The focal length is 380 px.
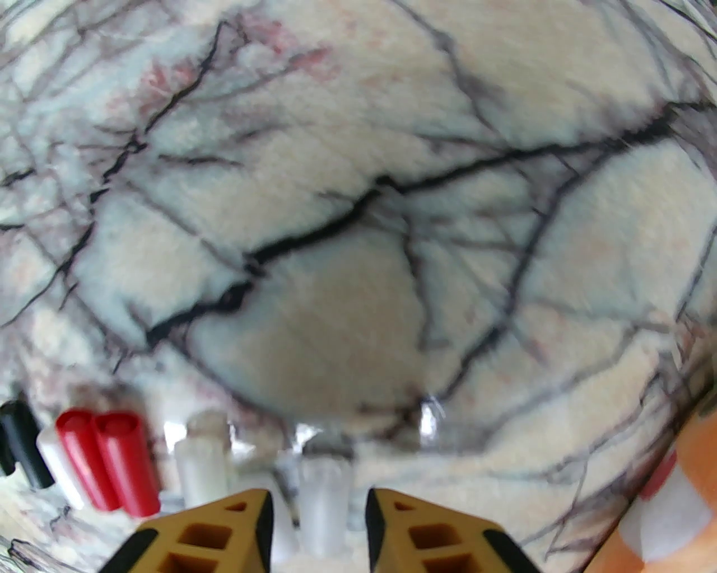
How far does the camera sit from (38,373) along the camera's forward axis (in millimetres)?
105

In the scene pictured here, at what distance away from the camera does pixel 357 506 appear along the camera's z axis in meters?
0.110

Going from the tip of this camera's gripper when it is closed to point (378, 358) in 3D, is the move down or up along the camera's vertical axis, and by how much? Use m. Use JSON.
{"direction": "up", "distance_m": 0.031}

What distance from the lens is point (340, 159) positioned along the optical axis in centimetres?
8.8

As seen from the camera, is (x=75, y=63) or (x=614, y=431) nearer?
(x=75, y=63)

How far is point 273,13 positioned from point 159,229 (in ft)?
0.220

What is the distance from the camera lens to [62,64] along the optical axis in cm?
8.2

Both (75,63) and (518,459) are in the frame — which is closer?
(75,63)

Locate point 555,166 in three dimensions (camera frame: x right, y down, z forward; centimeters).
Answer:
(6.5, -3.5, 8.6)

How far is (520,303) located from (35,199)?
15.3 centimetres

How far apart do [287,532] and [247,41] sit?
0.155 meters

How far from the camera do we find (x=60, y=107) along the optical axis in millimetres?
85

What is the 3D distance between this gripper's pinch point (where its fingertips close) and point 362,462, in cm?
1.9

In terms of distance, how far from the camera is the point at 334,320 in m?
0.097

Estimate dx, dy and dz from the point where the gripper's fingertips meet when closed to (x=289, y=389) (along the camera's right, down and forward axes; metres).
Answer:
(-0.012, -0.022, 0.011)

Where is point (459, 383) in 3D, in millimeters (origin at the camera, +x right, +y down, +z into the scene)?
(39, 26, 100)

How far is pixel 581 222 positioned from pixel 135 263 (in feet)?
0.422

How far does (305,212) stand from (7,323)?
0.120 metres

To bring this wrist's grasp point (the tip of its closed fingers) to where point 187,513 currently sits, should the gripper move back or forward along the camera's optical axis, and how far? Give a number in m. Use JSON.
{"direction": "back", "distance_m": 0.022}

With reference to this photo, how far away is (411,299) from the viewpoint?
0.312ft

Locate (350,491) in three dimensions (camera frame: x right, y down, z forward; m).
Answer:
(0.009, 0.065, 0.109)

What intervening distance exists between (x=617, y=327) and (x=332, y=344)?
0.096 meters

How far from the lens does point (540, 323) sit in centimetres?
9.6

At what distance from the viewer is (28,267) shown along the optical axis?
9.6 cm
